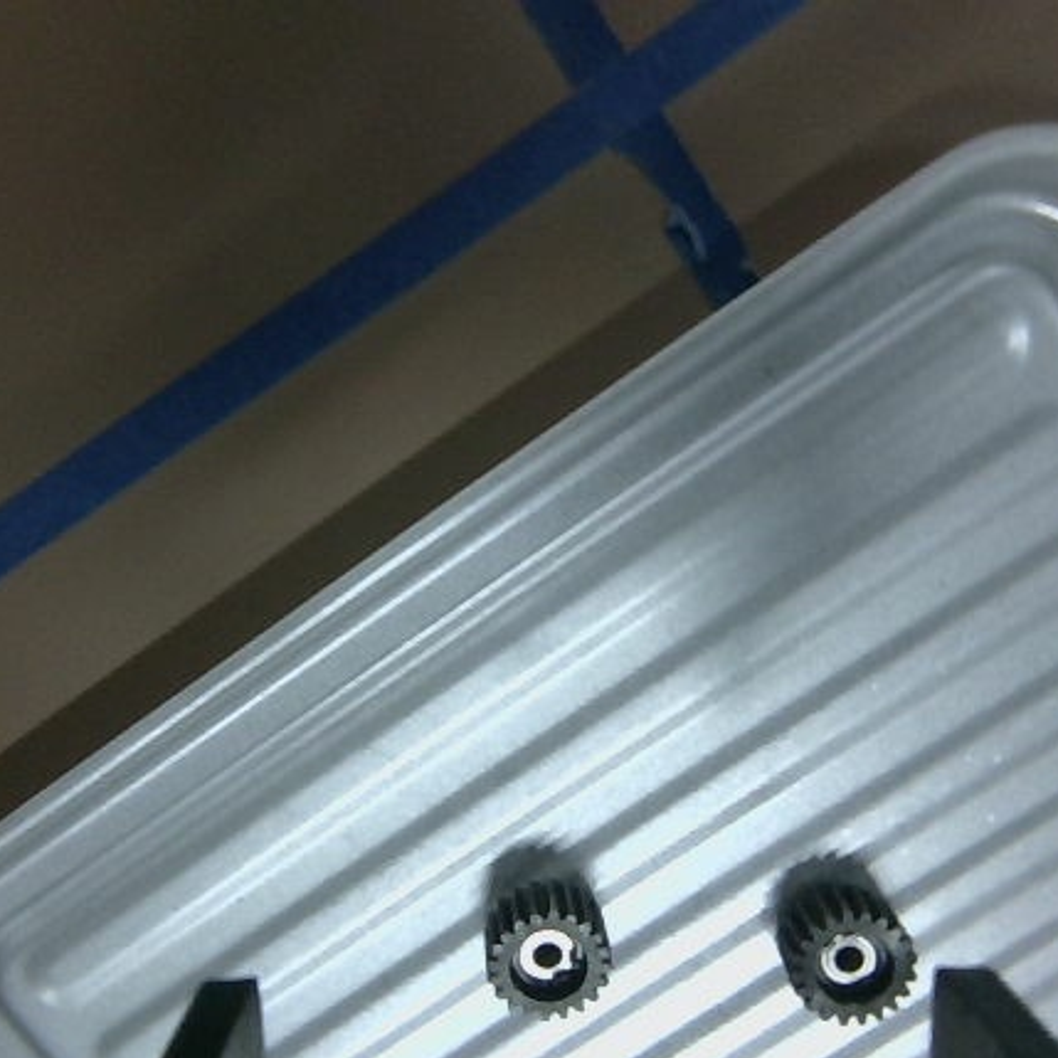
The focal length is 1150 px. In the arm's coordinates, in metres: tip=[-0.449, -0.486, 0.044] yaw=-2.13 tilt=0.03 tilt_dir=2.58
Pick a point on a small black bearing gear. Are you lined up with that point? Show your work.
Small black bearing gear: pixel (849, 955)
Going straight down, the gripper lands at: (576, 905)
Offset right in the image ≈ 0.047 m
Offset up in the image ≈ -0.012 m
Image right, in the arm's axes = (cos(yaw), sin(yaw)) = (cos(-2.13), sin(-2.13)) = (-0.531, -0.848)
Image up, in the arm's axes = (-sin(yaw), cos(yaw)) = (0.848, -0.531)
Move = offset right * image right + offset up * image up = 0.047 * (-0.531, -0.848) + (-0.012) * (0.848, -0.531) = (-0.035, -0.033) m
Target = tip + move = (-0.449, -0.486) + (-0.035, -0.033) = (-0.484, -0.519) m
Distance to move = sqrt((-0.035)^2 + (-0.033)^2) = 0.048 m
Lined up (within 0.02 m)? 0.048 >= 0.02, so no
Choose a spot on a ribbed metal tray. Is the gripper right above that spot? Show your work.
Ribbed metal tray: pixel (903, 578)
Going straight down, the gripper lands at: (576, 905)
Offset right in the image ≈ 0.056 m
Offset up in the image ≈ 0.054 m
Image right, in the arm's axes = (cos(yaw), sin(yaw)) = (cos(-2.13), sin(-2.13)) = (-0.531, -0.848)
Image up, in the arm's axes = (-sin(yaw), cos(yaw)) = (0.848, -0.531)
Move = offset right * image right + offset up * image up = 0.056 * (-0.531, -0.848) + 0.054 * (0.848, -0.531) = (0.016, -0.076) m
Target = tip + move = (-0.449, -0.486) + (0.016, -0.076) = (-0.433, -0.562) m
Distance to move = sqrt(0.016^2 + (-0.076)^2) = 0.078 m
Lined up (within 0.02 m)? 0.078 >= 0.02, so no
